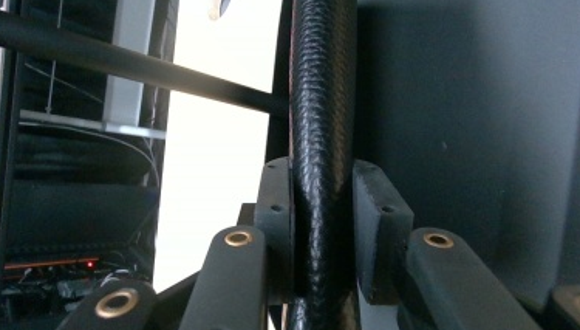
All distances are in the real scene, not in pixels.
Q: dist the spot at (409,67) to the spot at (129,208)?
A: 167.1 centimetres
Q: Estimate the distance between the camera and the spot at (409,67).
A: 17.9 centimetres
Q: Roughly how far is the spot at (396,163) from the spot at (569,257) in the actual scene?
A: 8.1 centimetres
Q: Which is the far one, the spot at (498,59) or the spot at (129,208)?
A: the spot at (129,208)
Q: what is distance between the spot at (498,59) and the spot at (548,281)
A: 9.4 centimetres
